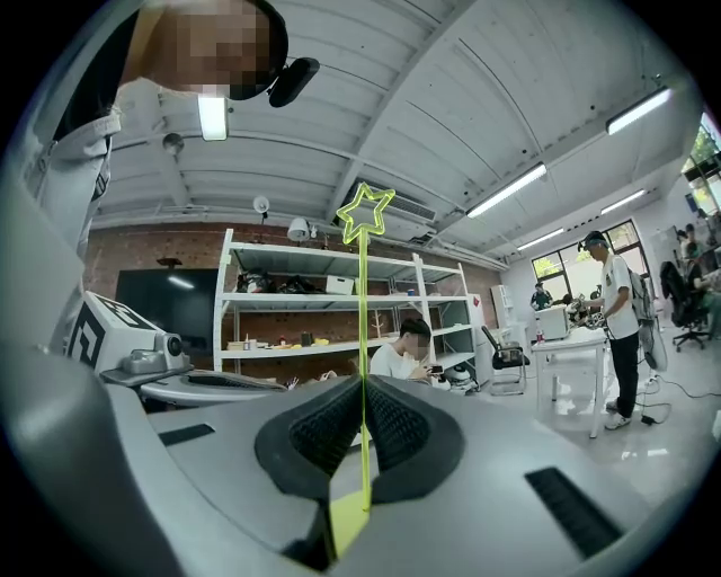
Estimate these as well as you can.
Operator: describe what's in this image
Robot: A fisheye gripper view of a bright workshop, with a yellow-green star wand between the jaws, white shelves against a brick wall and several people around.
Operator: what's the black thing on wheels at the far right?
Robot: It's an office chair.
Operator: Tell me the distance from the camera to point <290, 165>. In cm, please.
Robot: 167 cm
Operator: point <299, 370> further from lens than point <417, 194>
Robot: no
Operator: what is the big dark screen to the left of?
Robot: It's to the left of the white shelving unit.
Operator: Compute the depth of the outlined star @ <367, 212> in camera coordinates. In cm, please.
Robot: 216 cm
